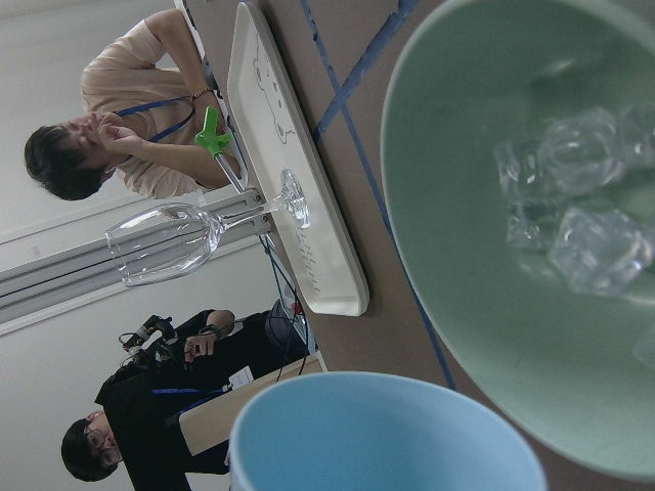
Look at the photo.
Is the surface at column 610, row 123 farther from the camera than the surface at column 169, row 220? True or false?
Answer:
False.
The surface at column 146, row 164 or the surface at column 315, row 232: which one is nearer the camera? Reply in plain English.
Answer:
Between the surface at column 146, row 164 and the surface at column 315, row 232, the lens is nearest to the surface at column 315, row 232.
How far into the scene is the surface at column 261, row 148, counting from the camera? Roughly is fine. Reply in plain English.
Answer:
The distance between the lens and the surface at column 261, row 148 is 61 centimeters.
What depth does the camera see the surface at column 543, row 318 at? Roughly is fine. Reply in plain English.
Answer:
Along the camera's viewing axis, the surface at column 543, row 318 is 18 centimeters out.
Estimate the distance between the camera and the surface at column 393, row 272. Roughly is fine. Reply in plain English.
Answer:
The surface at column 393, row 272 lies at roughly 36 centimeters from the camera.
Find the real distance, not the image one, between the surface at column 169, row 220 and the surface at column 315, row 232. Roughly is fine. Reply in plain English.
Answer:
The vector from the surface at column 169, row 220 to the surface at column 315, row 232 has a length of 15 centimeters.
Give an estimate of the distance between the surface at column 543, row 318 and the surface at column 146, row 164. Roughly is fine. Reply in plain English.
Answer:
The vector from the surface at column 543, row 318 to the surface at column 146, row 164 has a length of 144 centimeters.
